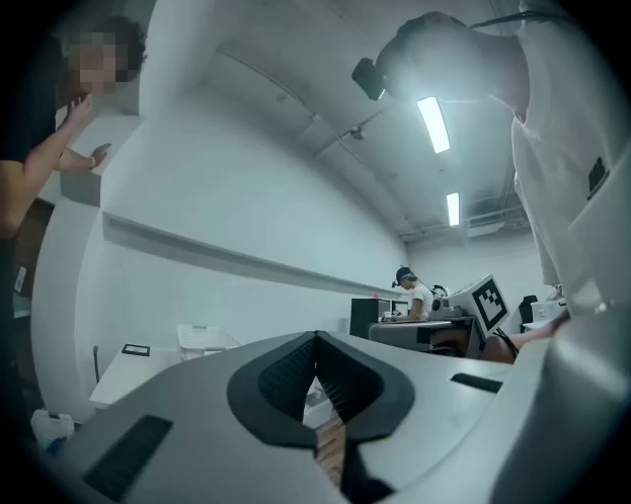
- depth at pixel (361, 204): 8 ft
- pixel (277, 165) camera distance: 4 ft
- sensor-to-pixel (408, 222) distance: 9 ft
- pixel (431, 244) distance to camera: 10 ft
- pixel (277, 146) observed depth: 5 ft
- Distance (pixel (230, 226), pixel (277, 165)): 3 ft
